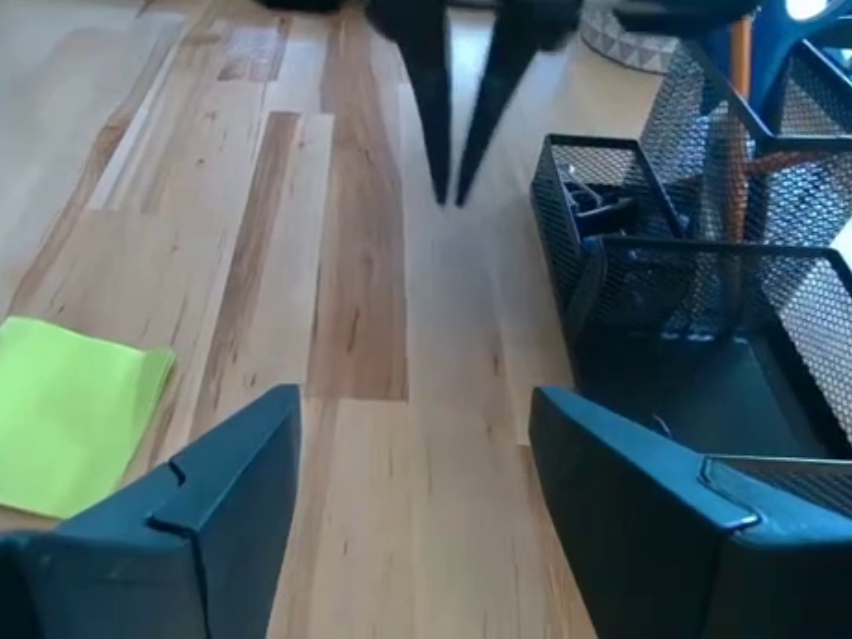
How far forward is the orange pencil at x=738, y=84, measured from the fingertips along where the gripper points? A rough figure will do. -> Approximately 17 centimetres.
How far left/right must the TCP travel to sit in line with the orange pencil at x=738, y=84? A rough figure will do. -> Close to 15 centimetres to the right.
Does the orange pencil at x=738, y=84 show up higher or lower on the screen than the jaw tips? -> In the shot, the orange pencil at x=738, y=84 appears higher than the jaw tips.
